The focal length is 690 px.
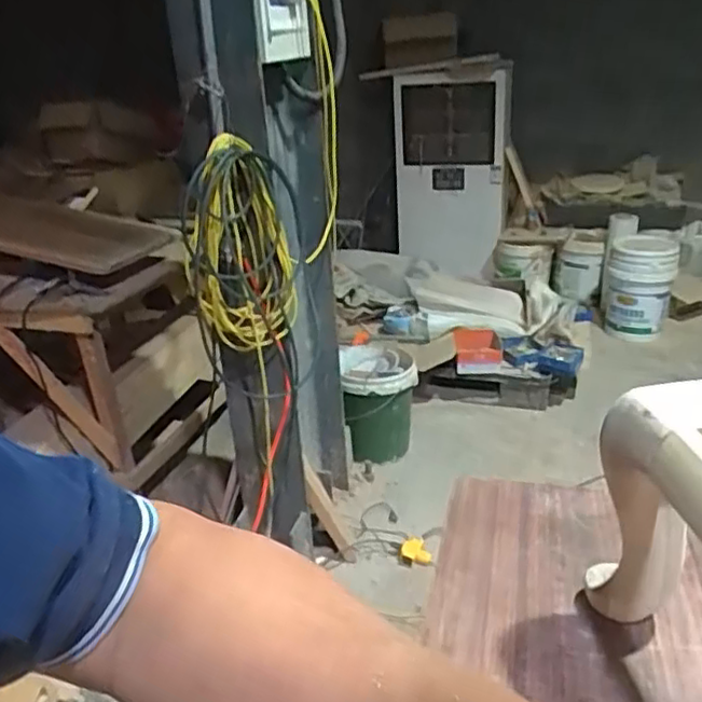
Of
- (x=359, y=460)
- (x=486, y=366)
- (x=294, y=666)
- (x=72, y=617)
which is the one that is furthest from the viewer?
(x=486, y=366)

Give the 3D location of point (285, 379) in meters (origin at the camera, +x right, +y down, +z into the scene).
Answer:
(-0.158, 0.067, 1.661)

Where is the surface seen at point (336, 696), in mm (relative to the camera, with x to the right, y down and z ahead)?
(-5, 119, 238)

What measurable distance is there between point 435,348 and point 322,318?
36.14 inches

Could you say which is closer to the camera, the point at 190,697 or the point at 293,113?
the point at 190,697

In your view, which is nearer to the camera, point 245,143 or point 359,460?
point 245,143

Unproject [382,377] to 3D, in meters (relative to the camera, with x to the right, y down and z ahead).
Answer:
(0.108, 0.094, 2.410)

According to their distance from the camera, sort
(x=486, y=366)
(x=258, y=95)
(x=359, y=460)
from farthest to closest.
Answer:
(x=486, y=366) → (x=359, y=460) → (x=258, y=95)

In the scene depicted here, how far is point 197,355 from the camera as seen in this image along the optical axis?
2601mm

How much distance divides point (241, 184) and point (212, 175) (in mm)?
80

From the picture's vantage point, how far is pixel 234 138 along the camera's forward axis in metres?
1.477

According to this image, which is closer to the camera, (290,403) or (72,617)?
(72,617)

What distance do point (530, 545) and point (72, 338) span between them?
161.3 centimetres

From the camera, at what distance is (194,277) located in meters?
1.589

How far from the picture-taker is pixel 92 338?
2058 millimetres

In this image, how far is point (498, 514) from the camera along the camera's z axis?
102.0cm

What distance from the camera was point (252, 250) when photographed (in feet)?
5.373

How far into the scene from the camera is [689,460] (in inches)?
24.34

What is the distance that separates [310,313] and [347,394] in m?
0.409

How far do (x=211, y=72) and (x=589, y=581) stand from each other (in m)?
1.209

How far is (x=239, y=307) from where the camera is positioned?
160.7 cm

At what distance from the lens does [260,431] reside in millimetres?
1815

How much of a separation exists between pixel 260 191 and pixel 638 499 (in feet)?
3.601
